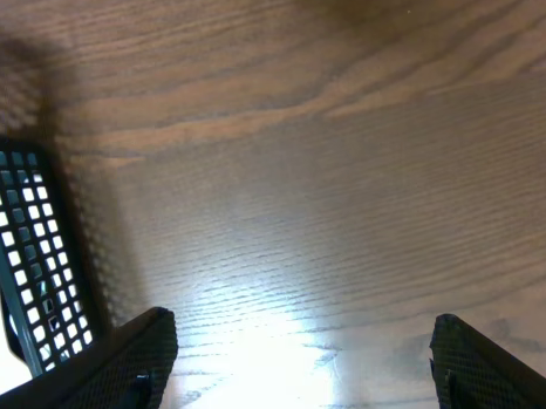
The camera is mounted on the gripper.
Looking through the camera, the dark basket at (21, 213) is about 0.238 metres away.
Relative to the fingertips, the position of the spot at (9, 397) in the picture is lower.
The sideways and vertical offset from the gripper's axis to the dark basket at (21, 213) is 0.178 metres to the left and 0.035 metres down.
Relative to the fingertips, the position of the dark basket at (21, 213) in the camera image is higher.
